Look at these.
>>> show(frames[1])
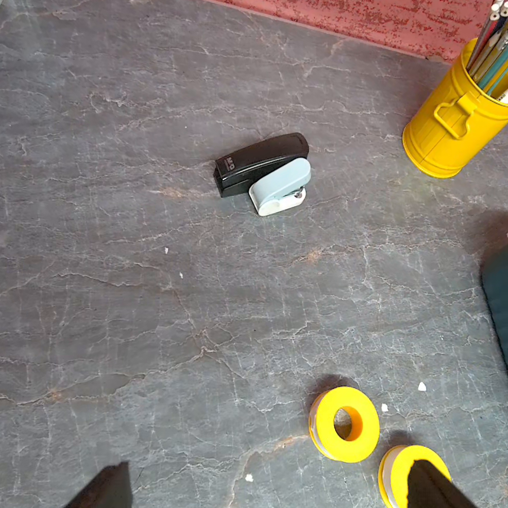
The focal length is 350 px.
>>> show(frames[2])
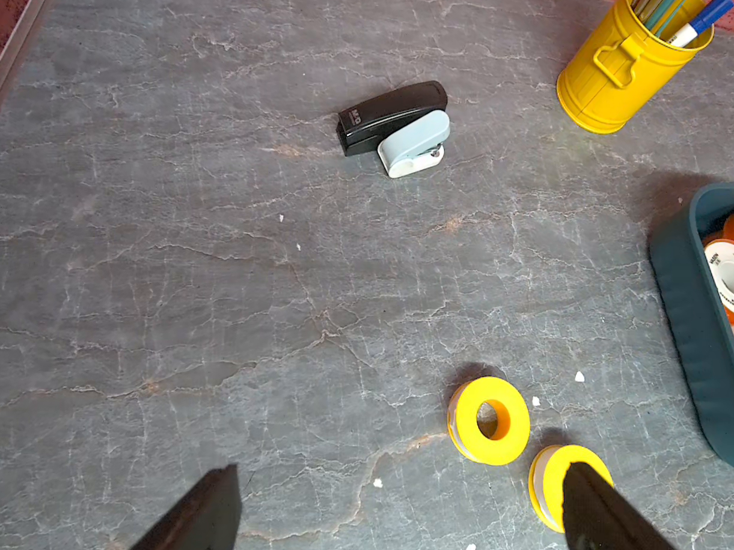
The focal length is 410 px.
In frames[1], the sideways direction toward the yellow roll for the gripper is right.
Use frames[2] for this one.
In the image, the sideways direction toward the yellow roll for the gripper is right.
